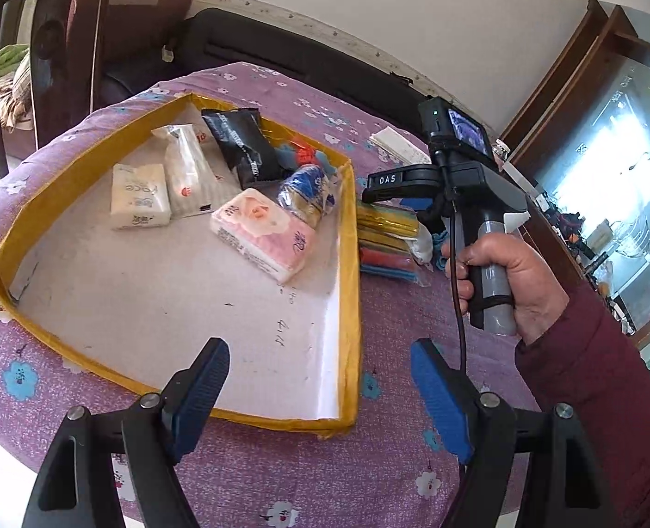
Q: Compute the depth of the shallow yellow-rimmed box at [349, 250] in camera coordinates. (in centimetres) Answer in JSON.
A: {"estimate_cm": 23.1}
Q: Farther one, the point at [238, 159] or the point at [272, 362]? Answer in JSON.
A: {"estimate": "point at [238, 159]"}
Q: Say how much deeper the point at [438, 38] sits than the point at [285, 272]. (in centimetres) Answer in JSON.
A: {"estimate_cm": 105.5}
